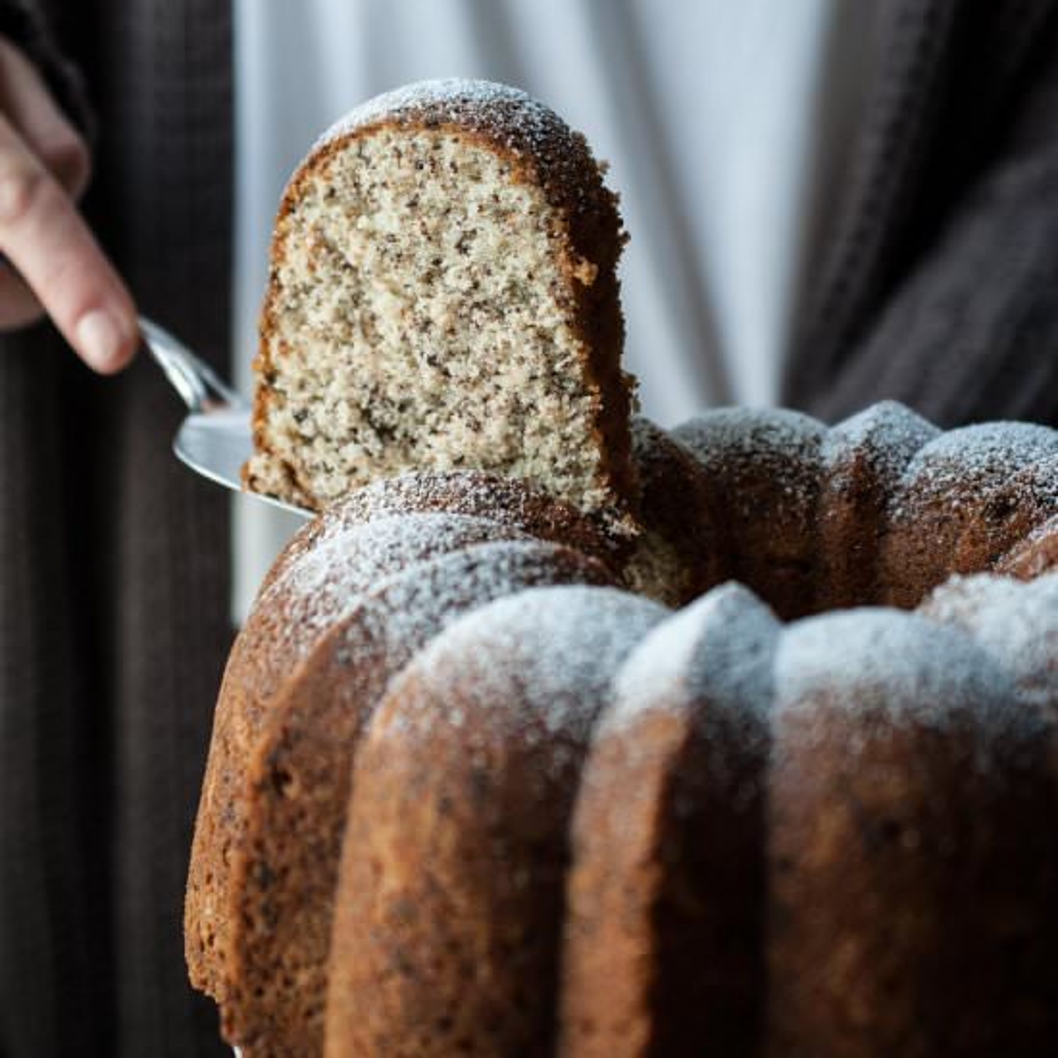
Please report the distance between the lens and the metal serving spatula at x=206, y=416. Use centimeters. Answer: 48.9
